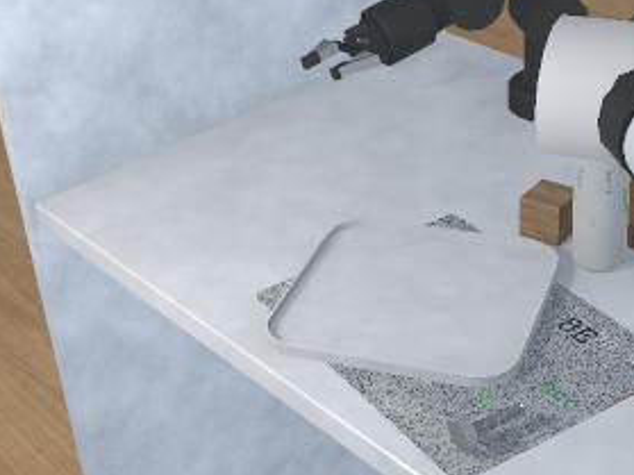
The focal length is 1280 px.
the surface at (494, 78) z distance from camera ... 1.66 m
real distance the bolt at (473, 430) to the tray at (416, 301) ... 0.22 m
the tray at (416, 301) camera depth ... 1.25 m
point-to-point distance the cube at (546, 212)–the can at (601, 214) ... 0.08 m
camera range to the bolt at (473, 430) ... 1.05 m
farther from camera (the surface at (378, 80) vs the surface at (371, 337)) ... The surface at (378, 80)
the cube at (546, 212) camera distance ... 1.30 m
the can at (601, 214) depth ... 1.23 m
